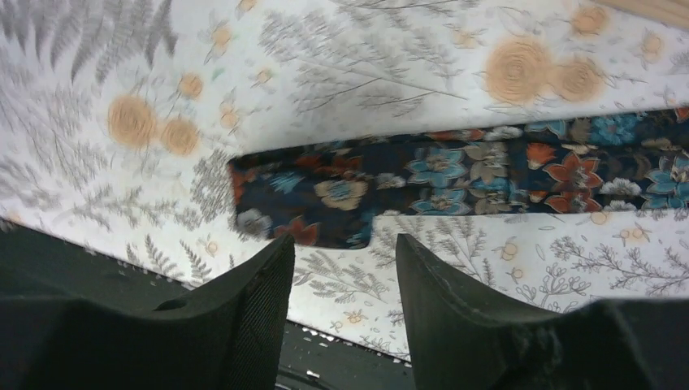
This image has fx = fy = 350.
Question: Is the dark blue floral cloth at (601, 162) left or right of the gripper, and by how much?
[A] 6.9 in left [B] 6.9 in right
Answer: [B]

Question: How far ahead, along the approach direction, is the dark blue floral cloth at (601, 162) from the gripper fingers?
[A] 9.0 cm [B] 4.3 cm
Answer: [A]

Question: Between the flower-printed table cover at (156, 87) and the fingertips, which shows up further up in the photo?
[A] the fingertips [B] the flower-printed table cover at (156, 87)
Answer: [B]

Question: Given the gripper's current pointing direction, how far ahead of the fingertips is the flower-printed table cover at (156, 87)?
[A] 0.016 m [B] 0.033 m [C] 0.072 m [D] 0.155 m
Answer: [D]

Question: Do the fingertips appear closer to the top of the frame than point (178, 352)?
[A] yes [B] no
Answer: [A]

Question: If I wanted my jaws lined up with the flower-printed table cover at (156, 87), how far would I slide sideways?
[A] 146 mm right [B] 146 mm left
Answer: [B]

